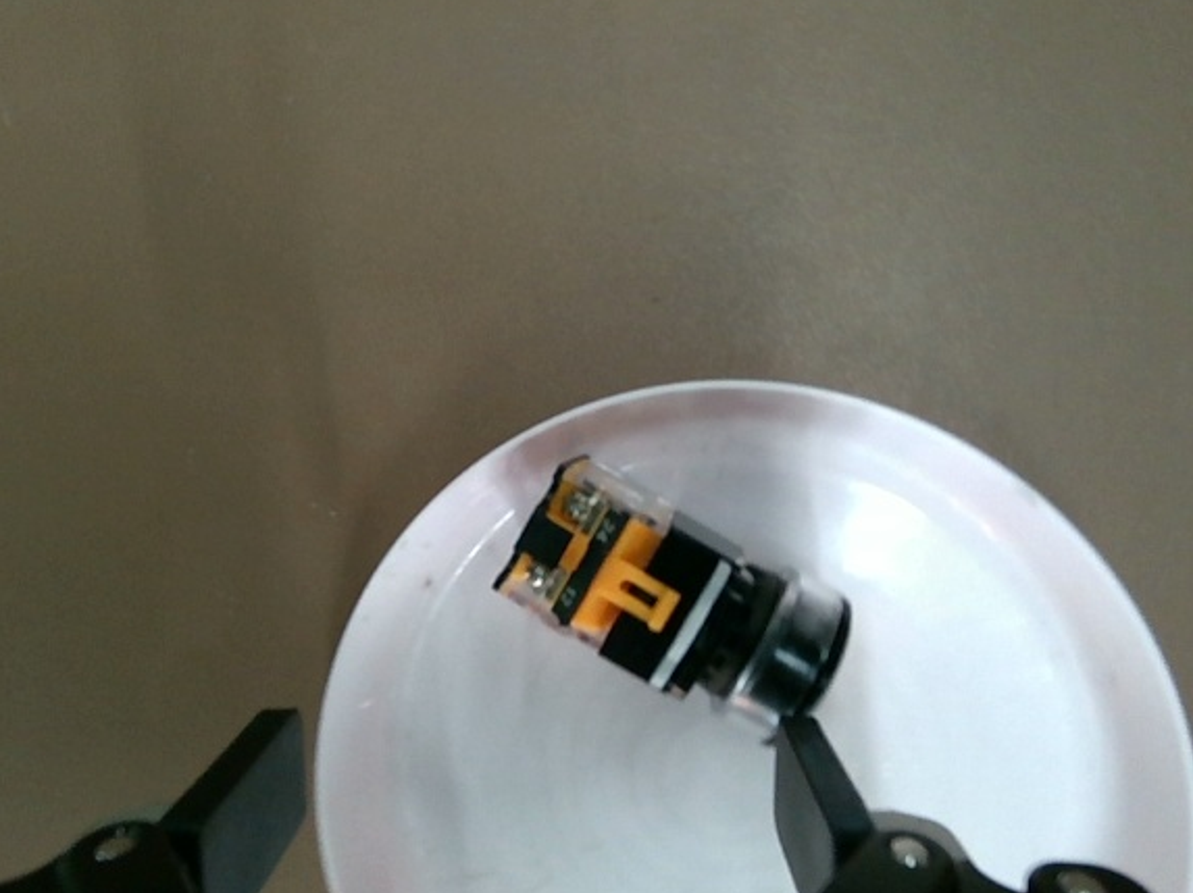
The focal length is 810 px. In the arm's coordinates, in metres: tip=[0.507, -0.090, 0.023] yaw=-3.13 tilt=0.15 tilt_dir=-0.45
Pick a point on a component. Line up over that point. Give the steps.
Component: at (611, 565)
Going straight down, the gripper lands at: (567, 694)
Gap right in the image ≈ 0.014 m
Gap up in the image ≈ 0.037 m
Image right, in the arm's axes = (cos(yaw), sin(yaw)) = (cos(-3.13), sin(-3.13)) = (-1.000, -0.012)
Image up, in the arm's axes = (-sin(yaw), cos(yaw)) = (0.012, -1.000)
Move = gap right × image right + gap up × image up = 0.014 × (-1.000, -0.012) + 0.037 × (0.012, -1.000) = (-0.014, -0.037) m
Goal = tip + move = (0.507, -0.090) + (-0.014, -0.037) = (0.493, -0.127) m
Distance to move = √((-0.014)² + (-0.037)²) = 0.040 m
Lined up before the move (within 0.02 m)? 0.040 ≥ 0.02, so no
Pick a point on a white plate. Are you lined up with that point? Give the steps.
White plate: at (515, 792)
Going straight down, the gripper lands at: (567, 694)
Gap right in the image ≈ -0.012 m
Gap up in the image ≈ -0.024 m
Image right, in the arm's axes = (cos(yaw), sin(yaw)) = (cos(-3.13), sin(-3.13)) = (-1.000, -0.012)
Image up, in the arm's axes = (-sin(yaw), cos(yaw)) = (0.012, -1.000)
Move = gap right × image right + gap up × image up = -0.012 × (-1.000, -0.012) + (-0.024) × (0.012, -1.000) = (0.012, 0.024) m
Goal = tip + move = (0.507, -0.090) + (0.012, 0.024) = (0.519, -0.066) m
Distance to move = √(0.012² + 0.024²) = 0.027 m
Lined up (within 0.02 m)? 0.027 ≥ 0.02, so no
